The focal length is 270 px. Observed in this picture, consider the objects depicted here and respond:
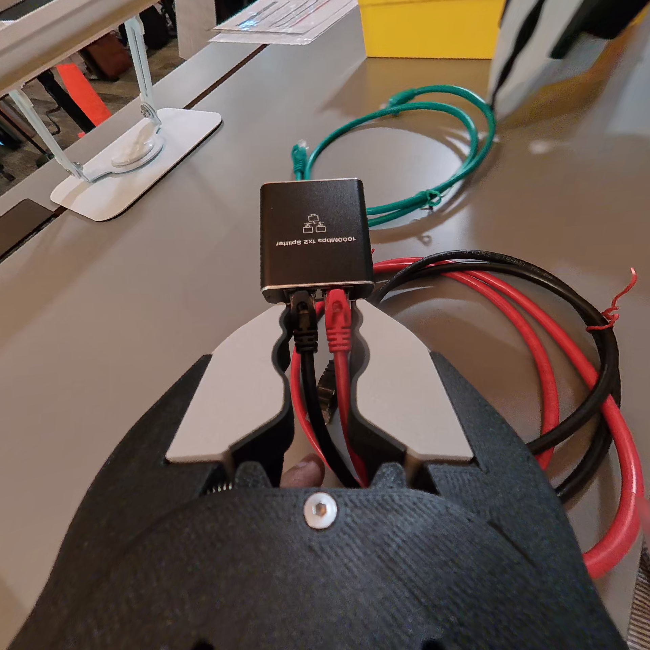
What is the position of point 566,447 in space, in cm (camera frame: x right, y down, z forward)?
(11.9, 6.0, 13.4)

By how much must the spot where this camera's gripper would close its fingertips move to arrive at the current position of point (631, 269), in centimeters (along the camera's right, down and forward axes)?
(18.5, -2.4, 1.9)

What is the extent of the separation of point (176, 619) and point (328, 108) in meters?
0.434

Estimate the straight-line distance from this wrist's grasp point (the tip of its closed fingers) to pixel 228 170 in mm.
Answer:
271

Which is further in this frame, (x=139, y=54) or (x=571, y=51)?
(x=139, y=54)

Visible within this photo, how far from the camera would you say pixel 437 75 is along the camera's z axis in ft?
1.062

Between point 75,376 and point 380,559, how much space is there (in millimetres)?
273

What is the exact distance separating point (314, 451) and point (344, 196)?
139 mm

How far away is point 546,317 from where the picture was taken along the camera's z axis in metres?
0.159

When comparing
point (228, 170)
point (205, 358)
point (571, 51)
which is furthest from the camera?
point (228, 170)

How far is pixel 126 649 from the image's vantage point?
0.036 meters

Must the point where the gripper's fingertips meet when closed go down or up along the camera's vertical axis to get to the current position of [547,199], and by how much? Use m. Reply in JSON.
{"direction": "up", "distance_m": 0.085}

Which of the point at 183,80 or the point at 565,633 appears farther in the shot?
the point at 183,80

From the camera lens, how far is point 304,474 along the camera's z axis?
0.145 metres

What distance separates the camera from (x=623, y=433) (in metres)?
0.122

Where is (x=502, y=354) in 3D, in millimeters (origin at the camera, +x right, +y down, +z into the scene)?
(105, 18, 161)

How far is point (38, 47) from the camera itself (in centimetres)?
21.9

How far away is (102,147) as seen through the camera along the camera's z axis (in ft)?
1.395

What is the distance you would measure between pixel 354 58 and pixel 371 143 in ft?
0.713

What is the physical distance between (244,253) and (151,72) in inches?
162.76

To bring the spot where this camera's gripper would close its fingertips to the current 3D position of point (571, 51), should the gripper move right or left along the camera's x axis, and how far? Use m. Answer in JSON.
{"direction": "right", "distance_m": 0.177}

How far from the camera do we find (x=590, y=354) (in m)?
0.151

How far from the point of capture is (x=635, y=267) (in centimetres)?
16.8

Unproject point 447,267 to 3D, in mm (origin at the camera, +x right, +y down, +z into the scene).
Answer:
(82, -38, 183)

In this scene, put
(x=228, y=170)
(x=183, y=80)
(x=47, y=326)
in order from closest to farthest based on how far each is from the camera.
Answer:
1. (x=47, y=326)
2. (x=228, y=170)
3. (x=183, y=80)

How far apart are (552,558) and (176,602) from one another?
2.42 inches

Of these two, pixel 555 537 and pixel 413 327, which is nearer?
pixel 555 537
